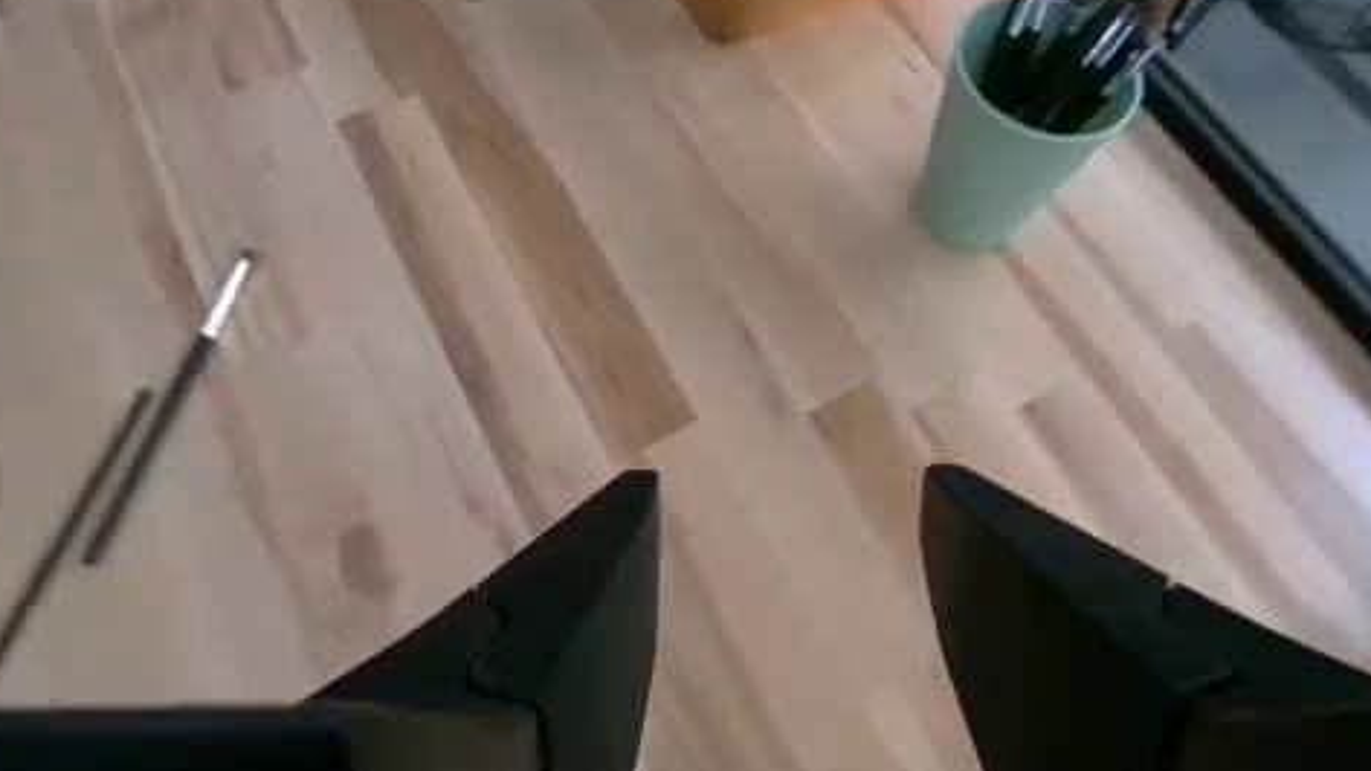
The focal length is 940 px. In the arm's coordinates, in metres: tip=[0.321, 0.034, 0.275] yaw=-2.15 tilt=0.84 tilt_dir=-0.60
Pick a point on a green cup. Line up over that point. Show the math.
Green cup: pixel (998, 163)
Spot straight below the gripper: (719, 732)
Offset right in the image ≈ 0.118 m
Offset up in the image ≈ 0.224 m
Image right, in the arm's axes = (cos(yaw), sin(yaw)) = (cos(-2.15), sin(-2.15)) = (-0.547, -0.837)
Image up, in the arm's axes = (-sin(yaw), cos(yaw)) = (0.837, -0.547)
Move = offset right × image right + offset up × image up = 0.118 × (-0.547, -0.837) + 0.224 × (0.837, -0.547) = (0.123, -0.221) m
Goal = tip + move = (0.321, 0.034) + (0.123, -0.221) = (0.444, -0.187) m
Distance to move = √(0.123² + (-0.221)²) = 0.253 m
Lined up to begin with (within 0.02 m)? 0.253 ≥ 0.02, so no
